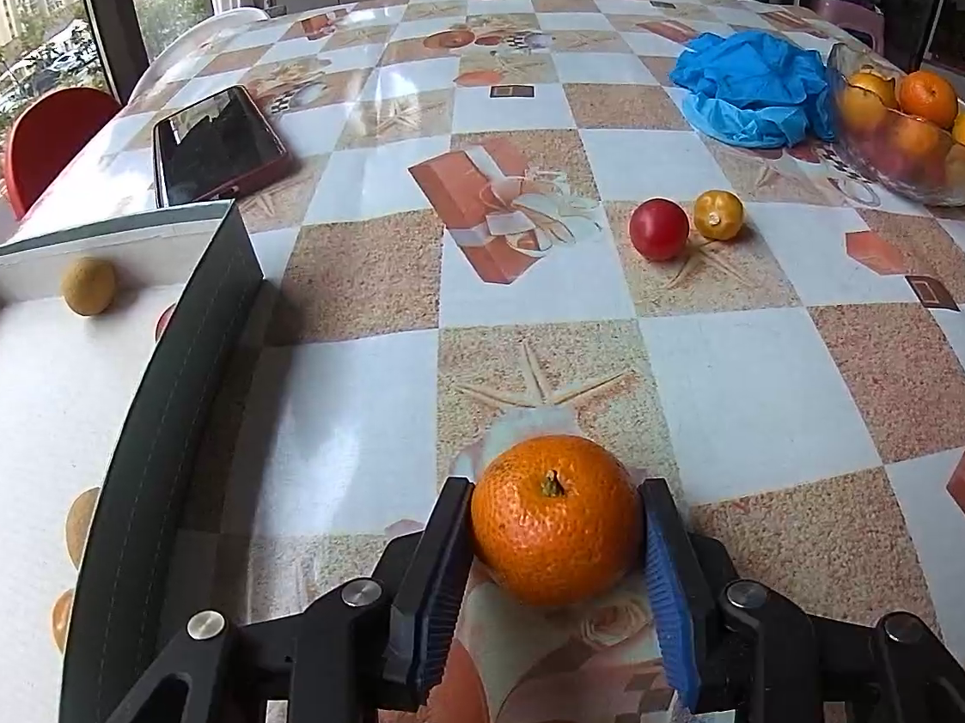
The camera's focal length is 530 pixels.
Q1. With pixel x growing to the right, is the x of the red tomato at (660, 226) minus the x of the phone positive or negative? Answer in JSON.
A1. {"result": "positive"}

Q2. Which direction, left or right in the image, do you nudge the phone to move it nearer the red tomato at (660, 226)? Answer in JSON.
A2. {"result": "right"}

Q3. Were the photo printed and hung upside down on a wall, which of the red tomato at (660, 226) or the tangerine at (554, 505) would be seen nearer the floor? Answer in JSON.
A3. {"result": "the red tomato"}

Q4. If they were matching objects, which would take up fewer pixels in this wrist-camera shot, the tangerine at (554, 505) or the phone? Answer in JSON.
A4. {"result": "the phone"}

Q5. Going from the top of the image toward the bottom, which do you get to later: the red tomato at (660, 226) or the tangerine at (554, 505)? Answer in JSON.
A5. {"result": "the tangerine"}

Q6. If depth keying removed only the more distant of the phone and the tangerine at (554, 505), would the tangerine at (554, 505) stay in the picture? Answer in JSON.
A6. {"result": "yes"}

